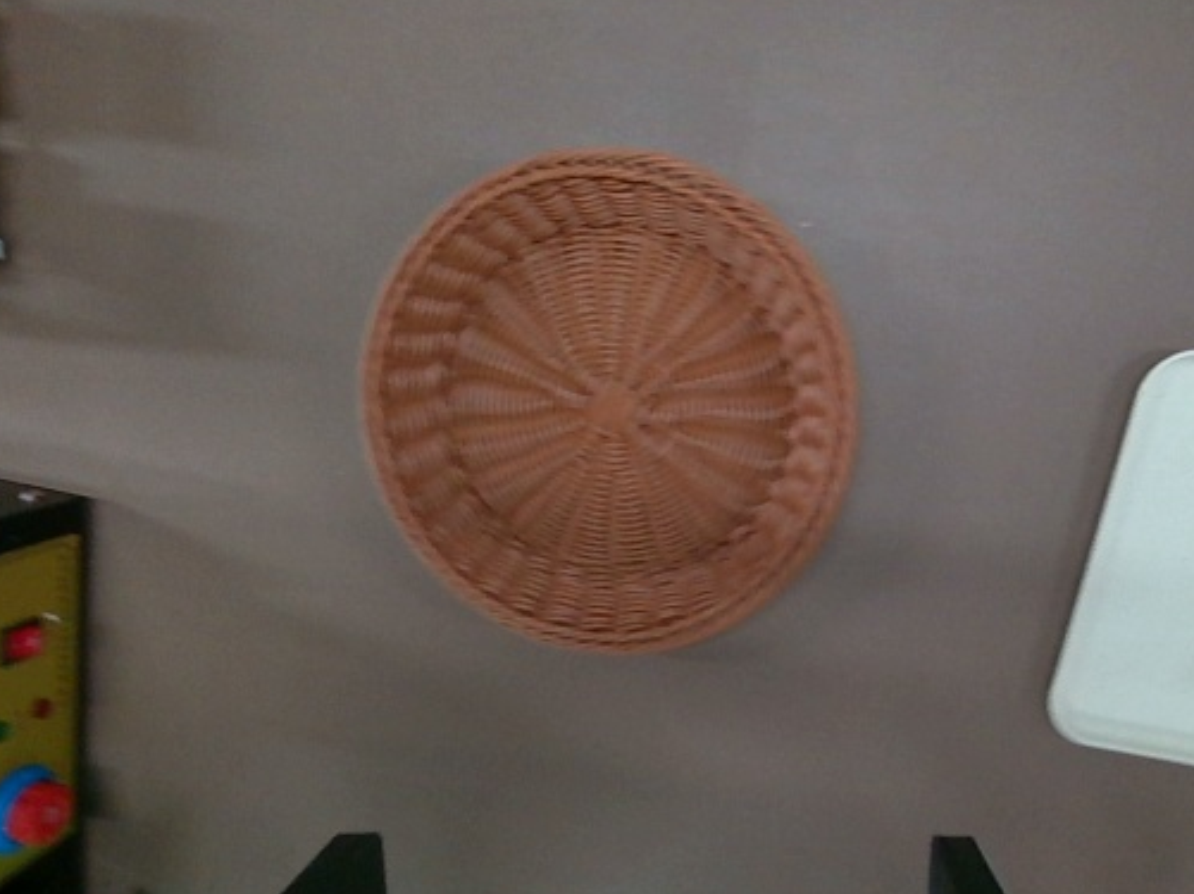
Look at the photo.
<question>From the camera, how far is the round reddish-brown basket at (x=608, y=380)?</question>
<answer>About 57.9 centimetres.</answer>
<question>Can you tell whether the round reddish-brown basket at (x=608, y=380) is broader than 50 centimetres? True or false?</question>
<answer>false</answer>
